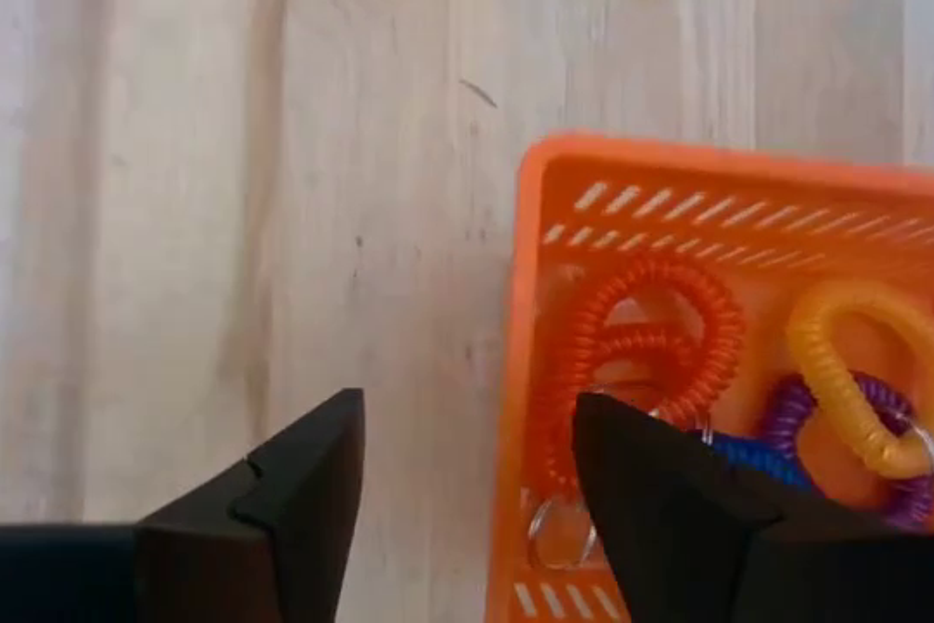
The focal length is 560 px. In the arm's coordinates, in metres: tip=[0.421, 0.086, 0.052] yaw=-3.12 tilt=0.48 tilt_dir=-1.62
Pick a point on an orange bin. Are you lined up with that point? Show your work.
Orange bin: pixel (784, 224)
Going straight down, the gripper lands at: (445, 400)
Gap right in the picture ≈ 0.075 m
Gap up in the picture ≈ 0.040 m
Picture right, in the arm's axes = (cos(yaw), sin(yaw)) = (cos(-3.12), sin(-3.12)) = (-1.000, -0.022)
Picture up, in the arm's axes = (-sin(yaw), cos(yaw)) = (0.022, -1.000)
Move = gap right × picture right + gap up × picture up = 0.075 × (-1.000, -0.022) + 0.040 × (0.022, -1.000) = (-0.074, -0.042) m
Goal = tip + move = (0.421, 0.086) + (-0.074, -0.042) = (0.347, 0.044) m
Distance to move = √((-0.074)² + (-0.042)²) = 0.085 m
Lined up (within 0.02 m)? 0.085 ≥ 0.02, so no
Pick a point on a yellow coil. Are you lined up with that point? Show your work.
Yellow coil: pixel (896, 456)
Going straight down, the gripper lands at: (445, 400)
Gap right in the picture ≈ 0.112 m
Gap up in the picture ≈ -0.014 m
Picture right, in the arm's axes = (cos(yaw), sin(yaw)) = (cos(-3.12), sin(-3.12)) = (-1.000, -0.022)
Picture up, in the arm's axes = (-sin(yaw), cos(yaw)) = (0.022, -1.000)
Move = gap right × picture right + gap up × picture up = 0.112 × (-1.000, -0.022) + (-0.014) × (0.022, -1.000) = (-0.112, 0.012) m
Goal = tip + move = (0.421, 0.086) + (-0.112, 0.012) = (0.309, 0.098) m
Distance to move = √((-0.112)² + 0.012²) = 0.113 m
Lined up (within 0.02 m)? 0.113 ≥ 0.02, so no
